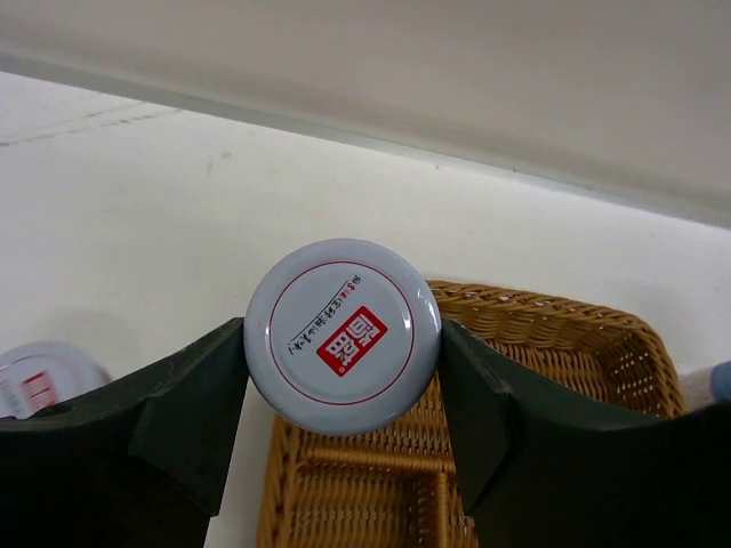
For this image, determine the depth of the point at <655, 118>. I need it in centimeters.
I'd say 43.2 centimeters.
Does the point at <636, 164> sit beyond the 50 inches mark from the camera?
No
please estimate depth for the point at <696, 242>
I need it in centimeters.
49.3 centimeters.
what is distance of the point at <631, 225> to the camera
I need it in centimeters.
It's roughly 48.5 centimeters from the lens.
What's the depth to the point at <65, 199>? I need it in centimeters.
37.5 centimeters, roughly.
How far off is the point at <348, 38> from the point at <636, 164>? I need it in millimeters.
Approximately 345 millimeters.
